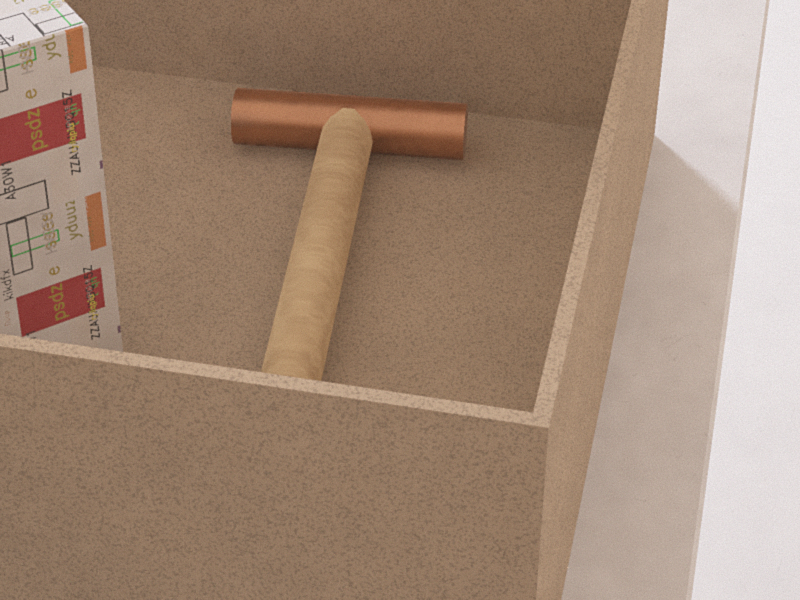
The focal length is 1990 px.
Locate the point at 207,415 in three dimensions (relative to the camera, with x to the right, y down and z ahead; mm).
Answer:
(-56, 34, 584)

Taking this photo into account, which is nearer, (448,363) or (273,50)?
(448,363)

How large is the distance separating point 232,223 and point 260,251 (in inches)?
0.98

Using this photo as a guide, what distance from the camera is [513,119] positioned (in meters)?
0.974

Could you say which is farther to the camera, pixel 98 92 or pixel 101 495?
pixel 98 92

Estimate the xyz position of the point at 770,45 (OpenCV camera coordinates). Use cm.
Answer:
(41.9, -28.8, 225.0)

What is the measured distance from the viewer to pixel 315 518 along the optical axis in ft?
1.975

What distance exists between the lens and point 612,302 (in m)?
0.801

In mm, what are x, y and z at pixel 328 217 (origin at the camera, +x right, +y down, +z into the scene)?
(-31, -36, 869)

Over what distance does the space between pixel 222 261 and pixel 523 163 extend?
0.157 m

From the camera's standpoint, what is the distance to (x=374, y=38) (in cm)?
96.2

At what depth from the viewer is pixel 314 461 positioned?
0.587m

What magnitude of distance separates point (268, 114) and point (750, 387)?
95.9cm

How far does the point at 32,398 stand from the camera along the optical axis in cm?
59.5

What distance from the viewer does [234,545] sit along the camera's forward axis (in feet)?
2.026

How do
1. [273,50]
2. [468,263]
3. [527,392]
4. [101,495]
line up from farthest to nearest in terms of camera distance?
[273,50] → [468,263] → [527,392] → [101,495]

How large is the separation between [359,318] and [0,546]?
0.826ft

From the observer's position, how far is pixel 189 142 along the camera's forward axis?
95.7cm

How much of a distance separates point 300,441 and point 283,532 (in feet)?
0.131

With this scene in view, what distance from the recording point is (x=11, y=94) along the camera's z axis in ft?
2.395

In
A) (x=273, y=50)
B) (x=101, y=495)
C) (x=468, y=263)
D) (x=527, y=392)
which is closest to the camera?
(x=101, y=495)

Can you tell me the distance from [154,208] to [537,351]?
7.78 inches

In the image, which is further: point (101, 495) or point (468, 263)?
point (468, 263)
